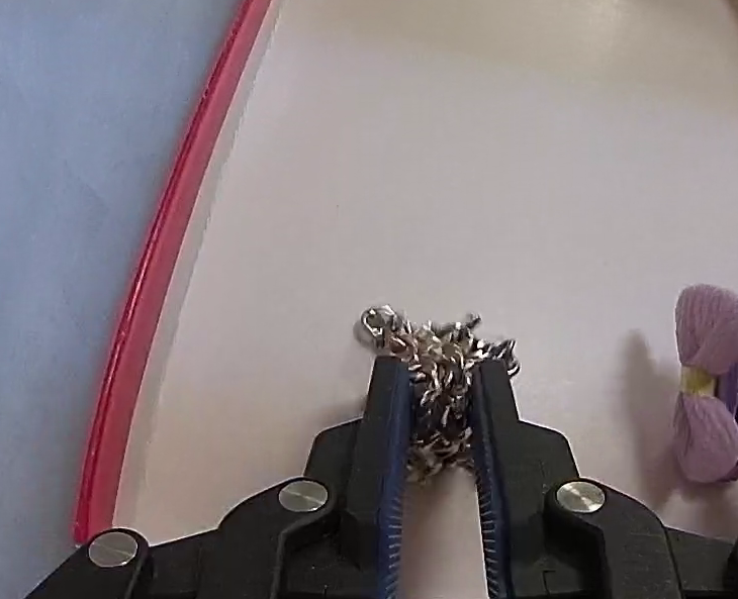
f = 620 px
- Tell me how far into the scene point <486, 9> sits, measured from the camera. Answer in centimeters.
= 20.4
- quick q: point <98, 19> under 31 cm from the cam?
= Yes.
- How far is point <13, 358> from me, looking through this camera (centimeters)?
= 13.2
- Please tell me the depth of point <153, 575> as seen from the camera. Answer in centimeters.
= 7.4
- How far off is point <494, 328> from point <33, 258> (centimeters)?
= 11.8
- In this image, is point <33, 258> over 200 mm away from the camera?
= No.
